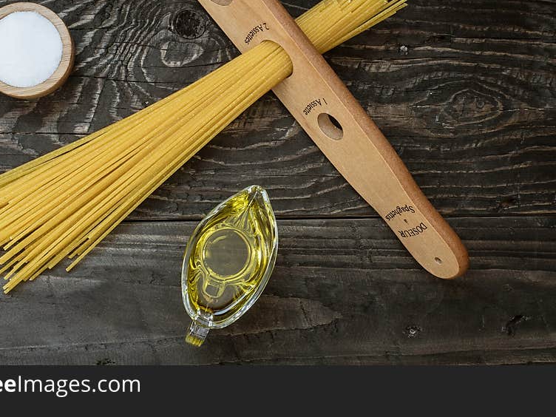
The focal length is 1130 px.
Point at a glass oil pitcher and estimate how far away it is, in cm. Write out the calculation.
Location: (228, 262)
Edge pixels: (193, 343), (259, 186)
Apparent span = √((259 − 193)² + (343 − 186)²) = 170 px
True span ≈ 8.2 cm
Depth = focal length × true span / apparent span = 1130 × 8.2 / 170 = 54.5 cm
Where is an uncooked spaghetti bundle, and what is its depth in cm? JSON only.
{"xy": [130, 152], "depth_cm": 53.2}
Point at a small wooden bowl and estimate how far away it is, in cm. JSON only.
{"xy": [55, 75], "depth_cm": 54.7}
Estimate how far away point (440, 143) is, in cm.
57.8
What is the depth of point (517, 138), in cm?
58.2
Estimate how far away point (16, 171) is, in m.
0.547
